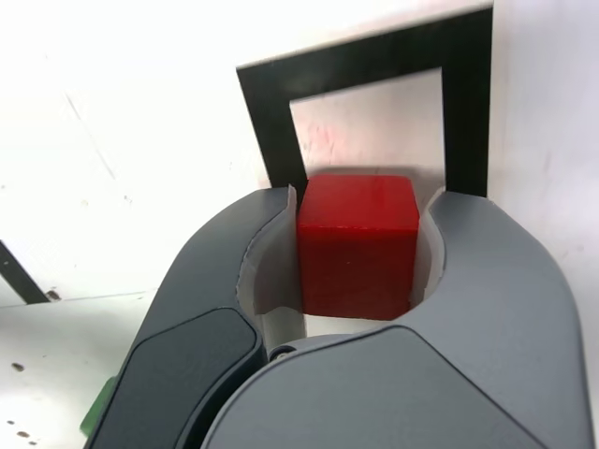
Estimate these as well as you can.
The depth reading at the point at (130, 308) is 23.4 centimetres.
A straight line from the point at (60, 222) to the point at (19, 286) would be 7.2 centimetres long.
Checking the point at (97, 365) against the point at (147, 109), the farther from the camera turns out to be the point at (97, 365).
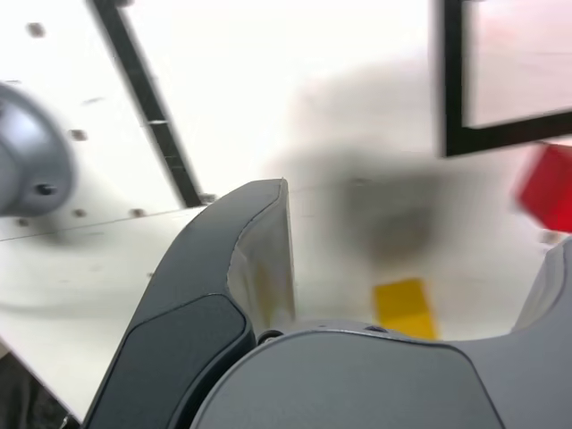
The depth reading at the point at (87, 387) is 42.5 centimetres.
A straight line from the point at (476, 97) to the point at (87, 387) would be 50.4 centimetres long.
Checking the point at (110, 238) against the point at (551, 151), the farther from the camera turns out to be the point at (110, 238).
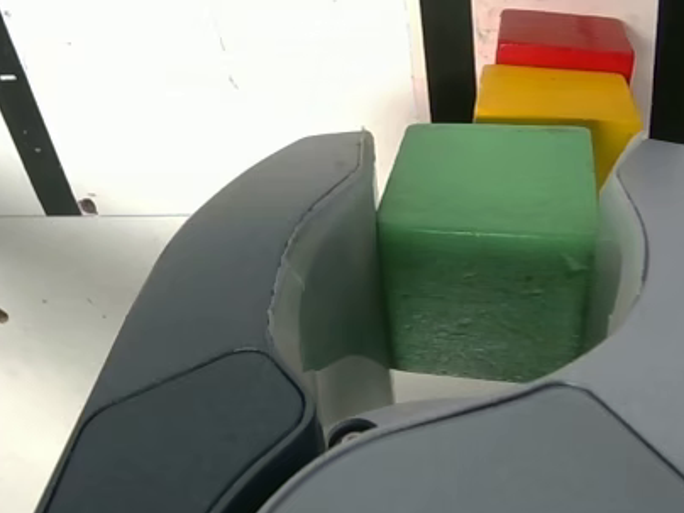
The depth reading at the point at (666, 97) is 22.3 centimetres.
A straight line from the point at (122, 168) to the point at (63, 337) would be 12.2 centimetres long.
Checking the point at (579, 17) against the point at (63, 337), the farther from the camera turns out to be the point at (63, 337).
